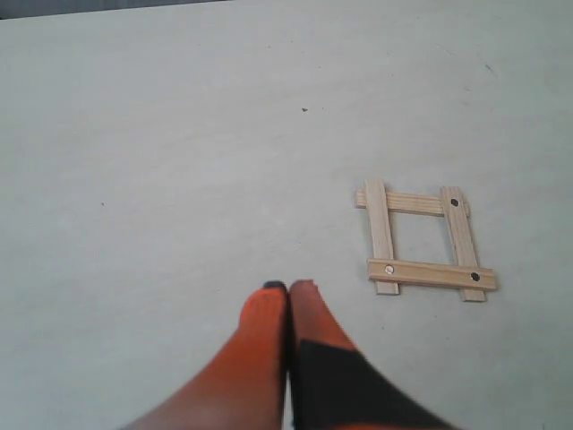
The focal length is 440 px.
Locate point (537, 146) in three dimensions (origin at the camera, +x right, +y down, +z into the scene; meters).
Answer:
(0.299, -0.057, 0.526)

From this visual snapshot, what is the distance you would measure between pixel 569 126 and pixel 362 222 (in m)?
0.333

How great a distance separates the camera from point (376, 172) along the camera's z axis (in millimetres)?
462

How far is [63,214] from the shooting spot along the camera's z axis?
373 mm

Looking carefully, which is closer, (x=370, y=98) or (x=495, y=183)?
(x=495, y=183)

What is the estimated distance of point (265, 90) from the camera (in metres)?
0.501

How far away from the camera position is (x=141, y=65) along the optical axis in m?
0.488

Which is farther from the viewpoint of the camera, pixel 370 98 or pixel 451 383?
pixel 370 98

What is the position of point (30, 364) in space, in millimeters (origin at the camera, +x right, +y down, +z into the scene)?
(-175, 116, 307)

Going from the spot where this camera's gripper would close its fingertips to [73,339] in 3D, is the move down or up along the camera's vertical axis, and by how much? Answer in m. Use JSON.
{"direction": "down", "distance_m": 0.072}

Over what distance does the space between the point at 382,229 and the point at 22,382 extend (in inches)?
12.14

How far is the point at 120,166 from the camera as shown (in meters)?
0.410

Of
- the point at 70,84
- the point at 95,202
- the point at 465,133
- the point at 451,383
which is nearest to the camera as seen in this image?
the point at 451,383

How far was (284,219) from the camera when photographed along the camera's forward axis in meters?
0.409

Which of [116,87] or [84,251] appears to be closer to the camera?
[84,251]

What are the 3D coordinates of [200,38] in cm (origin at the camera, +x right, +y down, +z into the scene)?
(-10.2, -18.8, 53.2)

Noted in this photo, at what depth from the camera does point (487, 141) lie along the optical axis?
0.517m

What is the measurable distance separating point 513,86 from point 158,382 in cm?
54.8

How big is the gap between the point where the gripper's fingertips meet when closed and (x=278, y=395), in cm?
5.0

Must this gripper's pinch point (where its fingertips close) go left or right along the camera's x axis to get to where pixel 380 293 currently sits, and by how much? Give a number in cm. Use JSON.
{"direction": "right", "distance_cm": 8.0}

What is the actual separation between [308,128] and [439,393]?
0.280 meters

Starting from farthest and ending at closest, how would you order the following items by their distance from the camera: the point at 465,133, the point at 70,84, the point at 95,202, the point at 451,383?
1. the point at 465,133
2. the point at 70,84
3. the point at 95,202
4. the point at 451,383

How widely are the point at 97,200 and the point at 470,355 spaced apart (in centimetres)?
34.1

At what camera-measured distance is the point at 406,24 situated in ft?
2.054

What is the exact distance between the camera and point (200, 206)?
401 millimetres

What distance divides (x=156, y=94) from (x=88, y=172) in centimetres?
11.7

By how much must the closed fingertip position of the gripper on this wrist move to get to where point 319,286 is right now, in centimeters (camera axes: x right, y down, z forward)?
(2.8, 4.6, 25.8)
